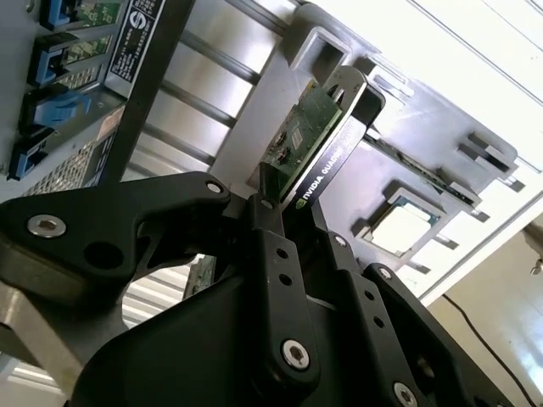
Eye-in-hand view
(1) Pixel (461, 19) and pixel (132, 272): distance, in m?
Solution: 0.272
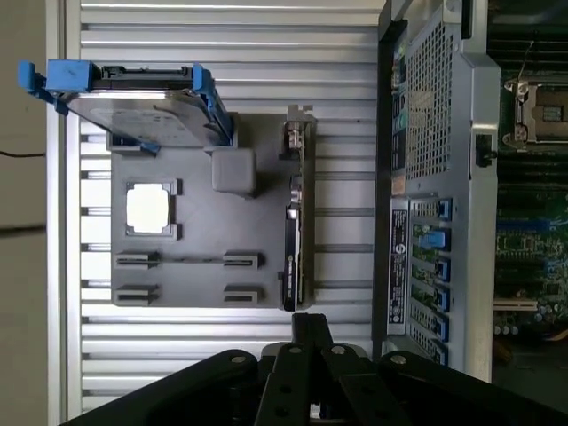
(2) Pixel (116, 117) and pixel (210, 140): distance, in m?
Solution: 0.090
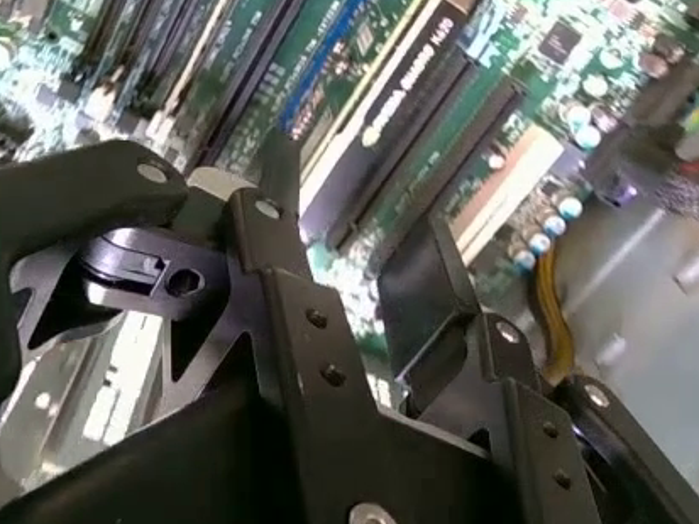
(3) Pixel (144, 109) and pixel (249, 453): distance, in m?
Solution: 0.173
